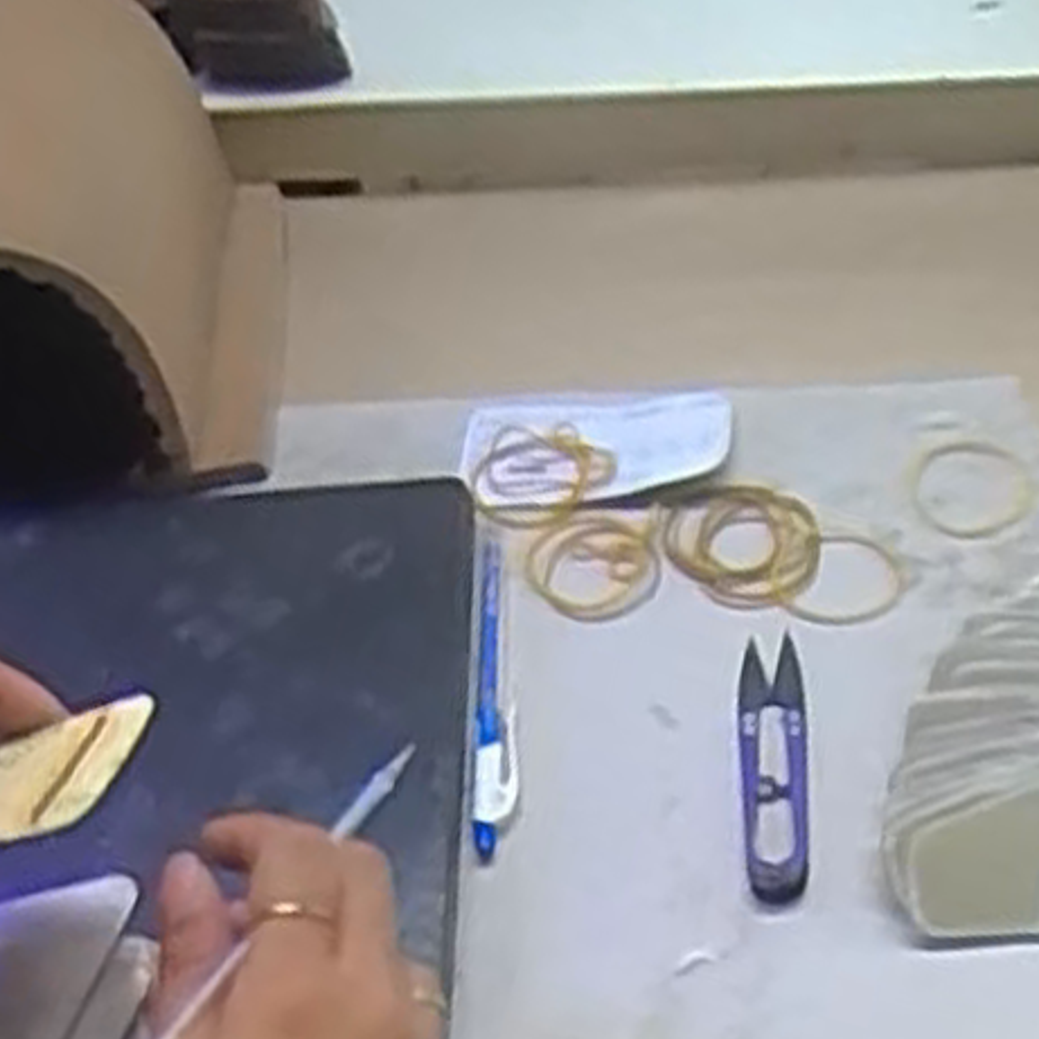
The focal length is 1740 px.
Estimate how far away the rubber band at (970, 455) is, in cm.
63.4
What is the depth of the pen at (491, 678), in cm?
58.7
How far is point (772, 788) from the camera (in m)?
0.56
